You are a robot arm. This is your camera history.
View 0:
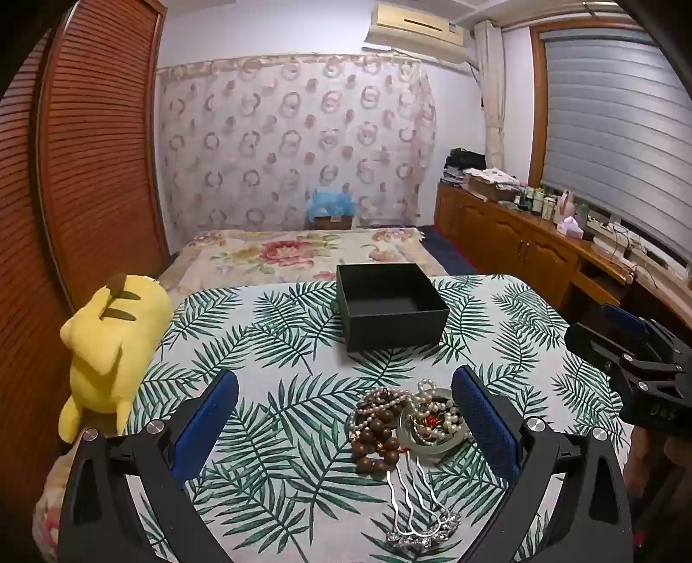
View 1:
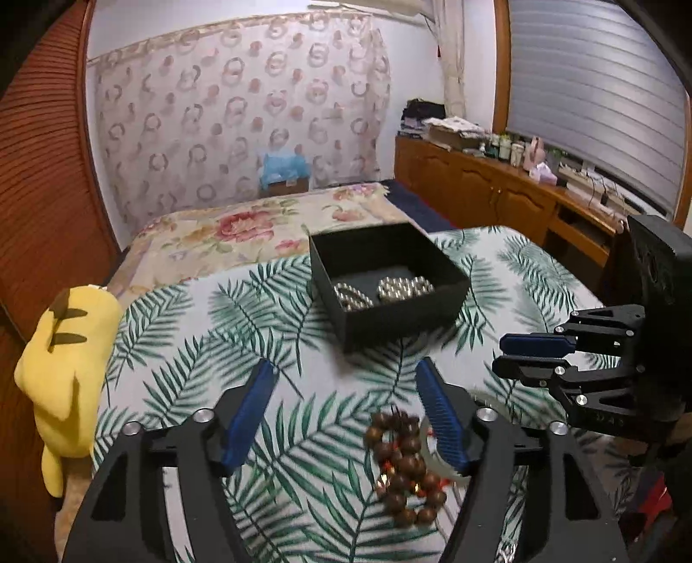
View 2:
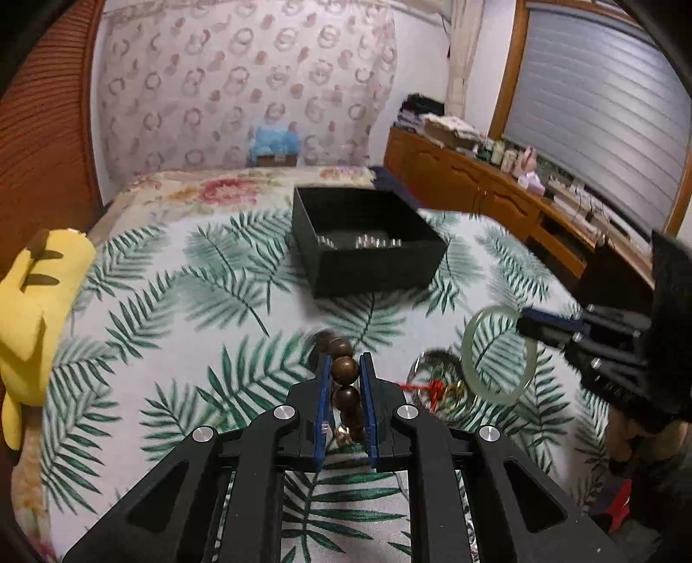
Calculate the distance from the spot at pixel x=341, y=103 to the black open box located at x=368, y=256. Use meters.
A straight line from the spot at pixel x=341, y=103 to the black open box located at x=368, y=256 would be 2.08 m long.
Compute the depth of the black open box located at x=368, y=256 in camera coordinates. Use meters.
From the lens, the black open box located at x=368, y=256 is about 0.22 m away.
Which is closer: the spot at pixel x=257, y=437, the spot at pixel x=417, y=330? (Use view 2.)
Comparing the spot at pixel x=257, y=437 and the spot at pixel x=417, y=330, the smaller distance from the camera belongs to the spot at pixel x=257, y=437.
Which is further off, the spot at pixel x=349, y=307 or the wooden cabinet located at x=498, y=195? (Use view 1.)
Measured from the camera, the farther of the spot at pixel x=349, y=307 and the wooden cabinet located at x=498, y=195 is the wooden cabinet located at x=498, y=195.
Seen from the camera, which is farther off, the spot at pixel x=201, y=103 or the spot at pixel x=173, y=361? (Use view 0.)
Seen from the camera, of the spot at pixel x=201, y=103 and the spot at pixel x=173, y=361 the further one is the spot at pixel x=201, y=103.
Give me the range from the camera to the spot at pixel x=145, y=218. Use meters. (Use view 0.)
The distance from the camera to the spot at pixel x=145, y=218 is 0.92 m.
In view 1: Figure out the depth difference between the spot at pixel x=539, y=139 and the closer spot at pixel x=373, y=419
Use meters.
The camera's distance to the spot at pixel x=539, y=139 is greater than its distance to the spot at pixel x=373, y=419 by 0.88 m.
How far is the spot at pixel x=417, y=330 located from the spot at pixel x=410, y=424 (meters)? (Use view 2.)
A straight line from the spot at pixel x=417, y=330 to the spot at pixel x=410, y=424 would be 0.16 m long.
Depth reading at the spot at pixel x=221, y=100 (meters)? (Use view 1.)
The spot at pixel x=221, y=100 is at a depth of 1.36 m.
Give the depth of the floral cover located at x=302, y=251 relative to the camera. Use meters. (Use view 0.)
Along the camera's viewing axis, the floral cover located at x=302, y=251 is 1.28 m out.
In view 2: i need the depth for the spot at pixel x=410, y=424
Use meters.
The estimated depth of the spot at pixel x=410, y=424 from the camera is 0.07 m.
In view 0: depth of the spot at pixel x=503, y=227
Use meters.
The distance from the camera to the spot at pixel x=503, y=227 is 1.49 m.
